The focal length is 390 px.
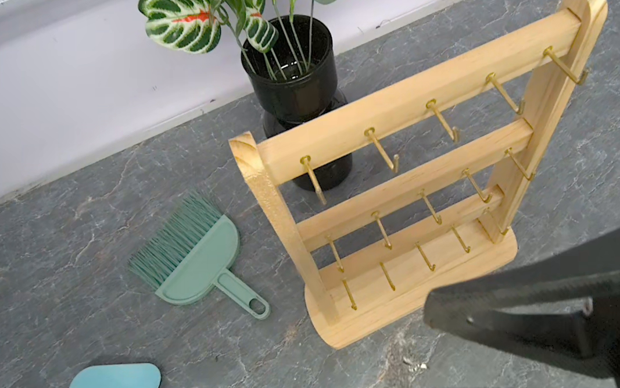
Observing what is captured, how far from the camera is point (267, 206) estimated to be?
23.7cm

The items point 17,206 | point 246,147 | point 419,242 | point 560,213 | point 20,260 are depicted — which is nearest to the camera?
point 246,147

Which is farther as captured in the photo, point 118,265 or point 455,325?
point 118,265

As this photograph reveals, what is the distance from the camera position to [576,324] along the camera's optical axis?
0.387ft

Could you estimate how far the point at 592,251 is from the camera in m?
0.095

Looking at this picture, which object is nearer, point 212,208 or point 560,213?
point 560,213

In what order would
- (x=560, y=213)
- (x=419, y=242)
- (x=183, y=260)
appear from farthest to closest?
(x=183, y=260) > (x=560, y=213) > (x=419, y=242)

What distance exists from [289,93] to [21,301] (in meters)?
0.437

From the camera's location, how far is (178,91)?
649 mm

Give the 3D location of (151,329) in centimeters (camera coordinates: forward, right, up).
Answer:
(48.3, -18.5, -15.3)

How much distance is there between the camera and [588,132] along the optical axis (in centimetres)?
48.9

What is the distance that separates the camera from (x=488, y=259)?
16.59 inches

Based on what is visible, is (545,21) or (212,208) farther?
(212,208)

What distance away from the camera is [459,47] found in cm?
61.5

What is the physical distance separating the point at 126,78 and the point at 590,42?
57.5 centimetres

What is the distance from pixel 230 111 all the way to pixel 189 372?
36.3cm

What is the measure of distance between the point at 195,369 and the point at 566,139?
1.759 feet

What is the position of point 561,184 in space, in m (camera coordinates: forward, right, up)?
(0.460, 0.318, 0.011)

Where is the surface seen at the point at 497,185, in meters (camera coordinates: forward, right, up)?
(0.377, 0.190, 0.007)

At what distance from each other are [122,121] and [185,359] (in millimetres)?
369

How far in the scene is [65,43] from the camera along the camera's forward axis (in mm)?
559

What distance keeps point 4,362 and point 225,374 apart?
0.277 meters

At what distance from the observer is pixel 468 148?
302 millimetres
